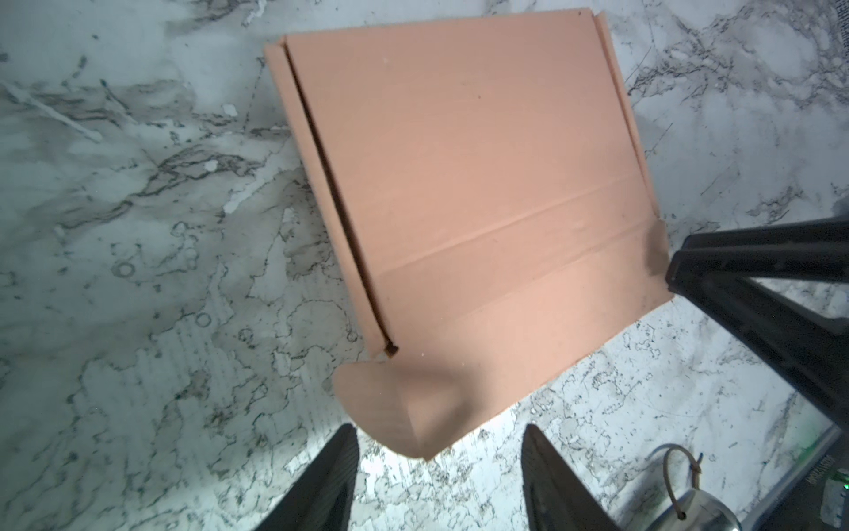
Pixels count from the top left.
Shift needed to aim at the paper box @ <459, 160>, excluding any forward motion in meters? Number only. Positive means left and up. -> [-0.009, 0.073]
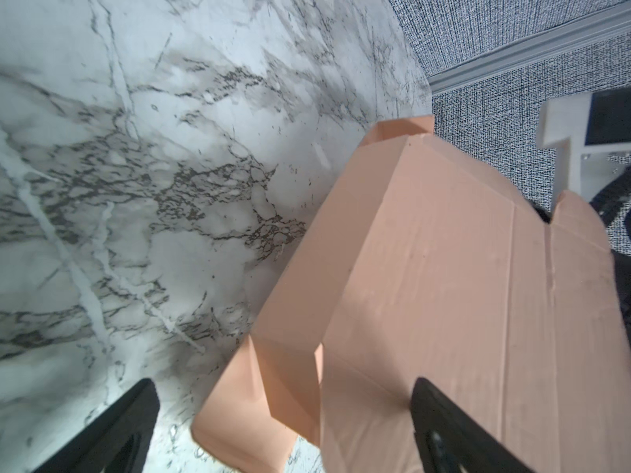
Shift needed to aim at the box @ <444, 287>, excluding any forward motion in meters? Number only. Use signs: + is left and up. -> [-0.076, 0.015]
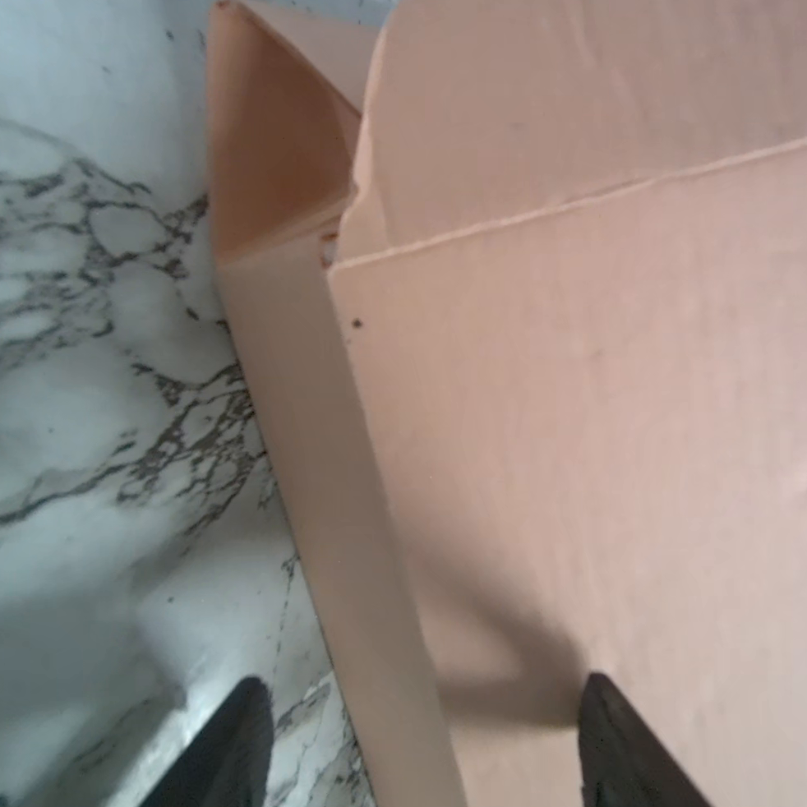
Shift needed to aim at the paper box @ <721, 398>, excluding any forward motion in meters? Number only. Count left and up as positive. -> [-0.045, 0.050]
